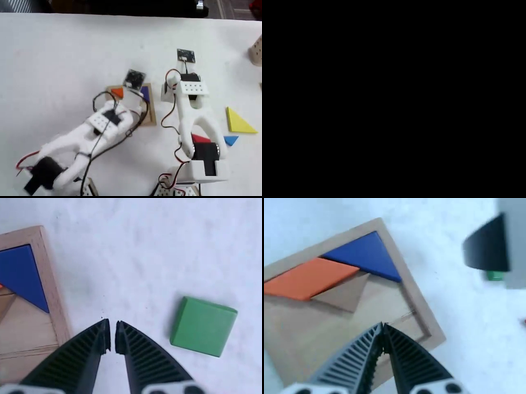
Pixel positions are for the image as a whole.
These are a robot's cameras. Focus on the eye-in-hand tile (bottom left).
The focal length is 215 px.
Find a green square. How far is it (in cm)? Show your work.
Location: (204, 326)
Opposite edges: (195, 351), (210, 302)
Size in pixels = √((210 − 195)² + (351 − 302)²) = 51 px
Real size ≈ 3.6 cm
Distance from the camera = focal length × real size / size in pixels = 215 × 3.6 / 51 = 15.2 cm
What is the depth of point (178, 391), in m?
0.077
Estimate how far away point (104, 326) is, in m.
0.121
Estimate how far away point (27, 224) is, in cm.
14.5
